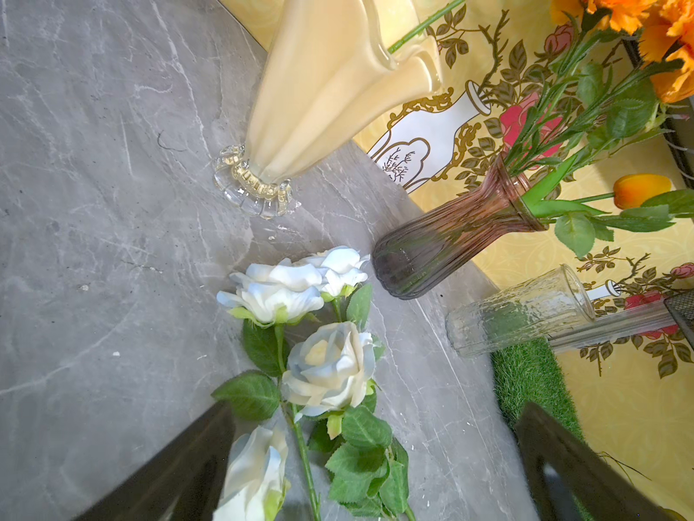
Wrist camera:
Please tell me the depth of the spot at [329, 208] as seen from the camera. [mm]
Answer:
427
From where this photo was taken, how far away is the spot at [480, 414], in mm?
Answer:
445
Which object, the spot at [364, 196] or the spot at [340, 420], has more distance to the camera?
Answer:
spot at [364, 196]
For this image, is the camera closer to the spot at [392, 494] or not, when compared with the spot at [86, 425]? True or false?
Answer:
False
